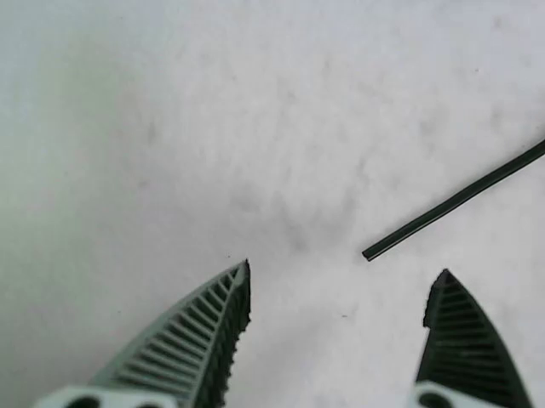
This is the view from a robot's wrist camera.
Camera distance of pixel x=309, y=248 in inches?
6.4 inches.

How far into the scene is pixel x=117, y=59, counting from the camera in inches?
7.3 inches.

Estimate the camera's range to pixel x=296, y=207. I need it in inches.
6.5 inches.

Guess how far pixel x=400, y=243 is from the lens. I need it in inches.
6.3 inches.

